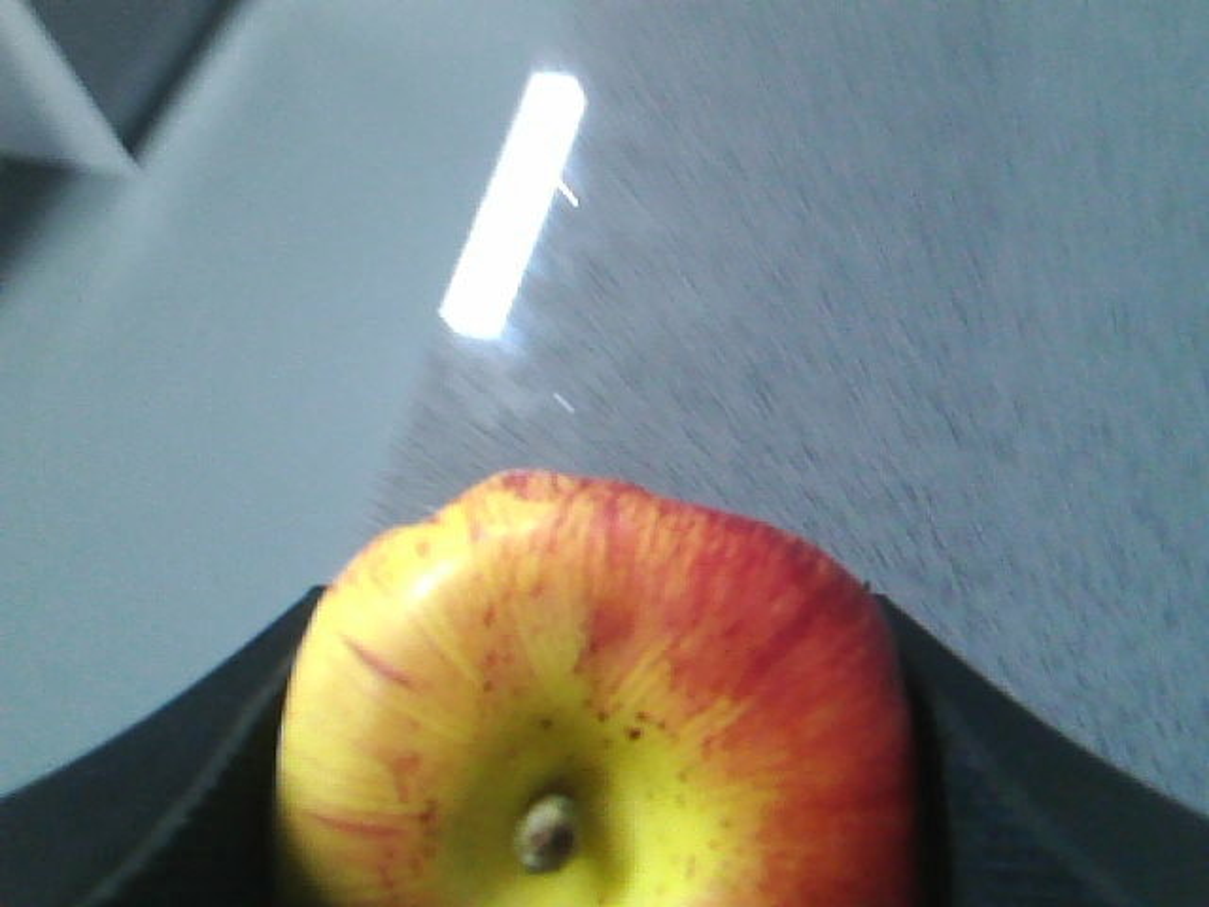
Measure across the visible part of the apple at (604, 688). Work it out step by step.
Actual span ≈ 5.8 cm
Endpoints: (289, 688), (902, 688)
Span in pixels = 902 - 289 = 613 px
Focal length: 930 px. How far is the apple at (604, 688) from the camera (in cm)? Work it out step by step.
Distance from the camera = focal length × actual span / span in pixels = 930 × 5.8 / 613 = 8.8 cm
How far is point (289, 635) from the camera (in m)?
0.10
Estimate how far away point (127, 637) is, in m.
1.23
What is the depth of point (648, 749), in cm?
8.6
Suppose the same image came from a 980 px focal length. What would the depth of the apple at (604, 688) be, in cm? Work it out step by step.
Distance from the camera = focal length × actual span / span in pixels = 980 × 5.8 / 613 = 9.3 cm
